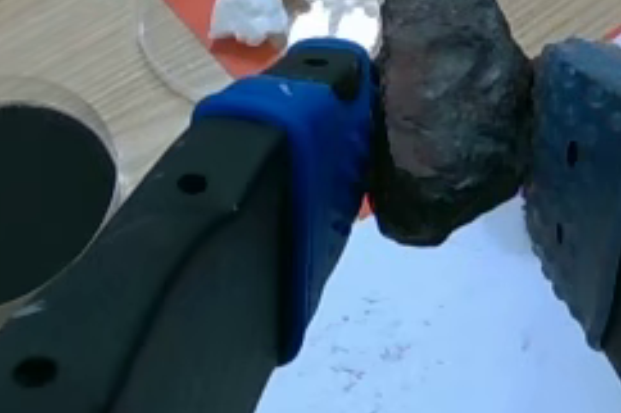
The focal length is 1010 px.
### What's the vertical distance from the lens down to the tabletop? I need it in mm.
284 millimeters.

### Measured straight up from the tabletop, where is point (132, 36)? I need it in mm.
0 millimeters.

